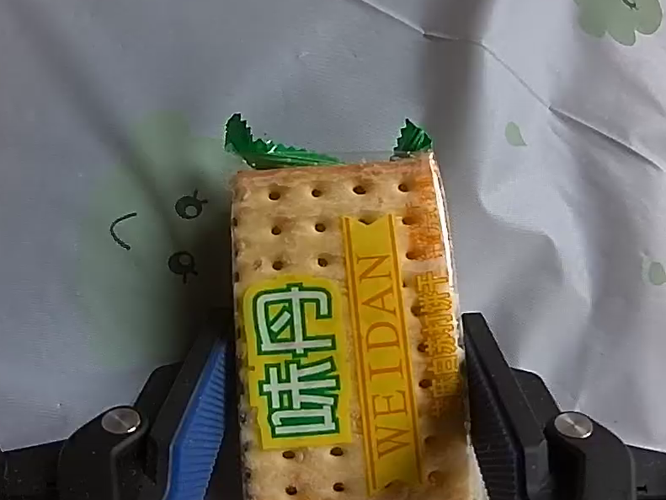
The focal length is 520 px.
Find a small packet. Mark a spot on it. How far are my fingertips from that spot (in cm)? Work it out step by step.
Where the fingertips would meet: at (347, 326), depth ~ 12.9 cm
Small packet: at (359, 470), depth ~ 9.5 cm
Ahead = object depth - fingertip depth = 9.5 - 12.9 = -3.4 cm
Right of the fingertips ~ 0.2 cm
Down from the fingertips ~ 2.2 cm
Total distance = sqrt(ahead**2 + right**2 + down**2) = sqrt((-3.4)**2 + 0.2**2 + 2.2**2) = 4.1 cm
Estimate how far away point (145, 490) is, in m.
0.066
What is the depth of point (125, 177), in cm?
13.2
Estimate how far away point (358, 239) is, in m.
0.115
